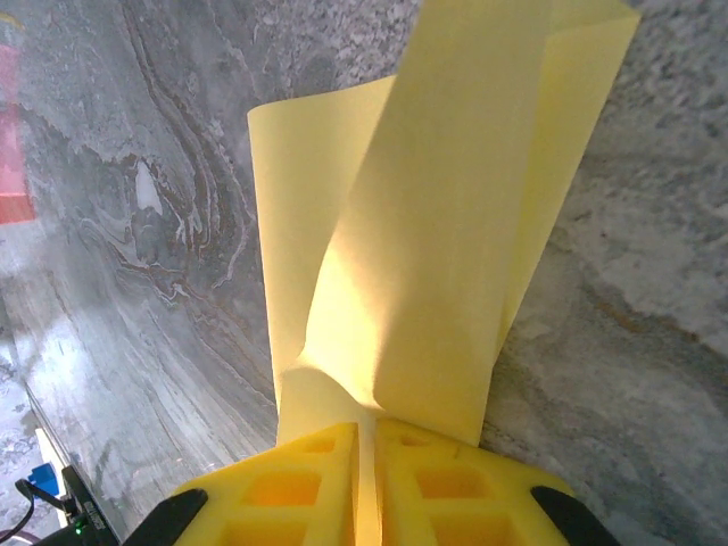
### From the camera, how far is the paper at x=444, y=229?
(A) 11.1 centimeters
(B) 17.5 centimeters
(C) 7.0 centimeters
(C)

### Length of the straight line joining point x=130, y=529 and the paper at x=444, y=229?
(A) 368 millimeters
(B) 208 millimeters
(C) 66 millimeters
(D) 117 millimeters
(A)

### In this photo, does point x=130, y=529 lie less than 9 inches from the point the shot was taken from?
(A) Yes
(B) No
(B)

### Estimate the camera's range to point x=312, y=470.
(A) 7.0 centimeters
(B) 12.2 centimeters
(A)

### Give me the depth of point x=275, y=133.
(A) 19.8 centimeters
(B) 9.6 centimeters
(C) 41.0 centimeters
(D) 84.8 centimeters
(B)

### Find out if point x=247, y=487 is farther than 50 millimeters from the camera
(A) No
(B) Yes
(B)

